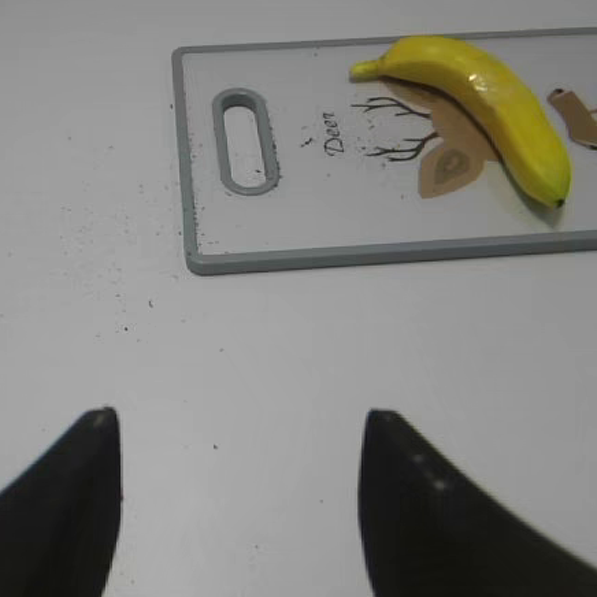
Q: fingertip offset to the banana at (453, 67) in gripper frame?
right: 154 mm; up: 47 mm; forward: 399 mm
